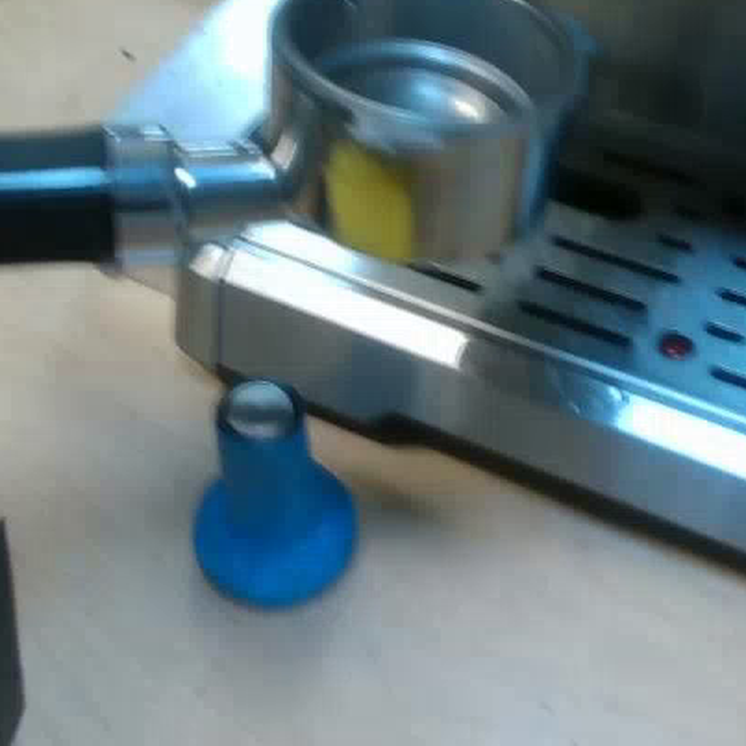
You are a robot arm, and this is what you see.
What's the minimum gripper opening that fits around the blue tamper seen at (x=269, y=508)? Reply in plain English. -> Probably around 1.8 inches.
